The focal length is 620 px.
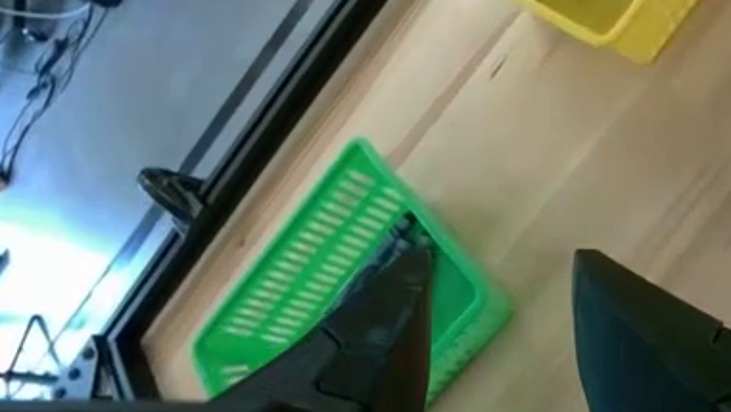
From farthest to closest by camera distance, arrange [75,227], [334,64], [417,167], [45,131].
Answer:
1. [45,131]
2. [75,227]
3. [334,64]
4. [417,167]

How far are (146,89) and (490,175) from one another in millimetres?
2367

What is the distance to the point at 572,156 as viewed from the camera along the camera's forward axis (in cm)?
29.1

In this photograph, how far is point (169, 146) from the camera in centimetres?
225.9

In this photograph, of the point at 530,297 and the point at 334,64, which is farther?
the point at 334,64

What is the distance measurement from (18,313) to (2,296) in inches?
7.24

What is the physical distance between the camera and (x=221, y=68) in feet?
7.136

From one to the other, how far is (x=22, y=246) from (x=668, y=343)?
3.100m

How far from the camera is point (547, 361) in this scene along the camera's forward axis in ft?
0.907

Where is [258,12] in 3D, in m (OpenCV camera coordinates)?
(-0.353, -0.650, 2.114)

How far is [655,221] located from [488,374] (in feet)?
0.349

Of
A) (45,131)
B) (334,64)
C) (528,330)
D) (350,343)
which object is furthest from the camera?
(45,131)

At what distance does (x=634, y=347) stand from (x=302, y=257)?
0.276 metres

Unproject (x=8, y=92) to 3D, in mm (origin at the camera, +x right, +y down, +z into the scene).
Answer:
(-1757, -570, 3314)

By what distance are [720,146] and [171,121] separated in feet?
7.289

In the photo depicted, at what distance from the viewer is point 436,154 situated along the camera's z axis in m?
0.346

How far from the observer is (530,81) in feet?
1.039

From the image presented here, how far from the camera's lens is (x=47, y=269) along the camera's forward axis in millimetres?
2606

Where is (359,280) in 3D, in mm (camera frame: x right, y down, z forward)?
(-2, 41, 352)

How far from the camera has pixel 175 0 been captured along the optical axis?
2.506m

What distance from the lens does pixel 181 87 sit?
2.313m

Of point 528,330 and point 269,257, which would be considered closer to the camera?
point 528,330
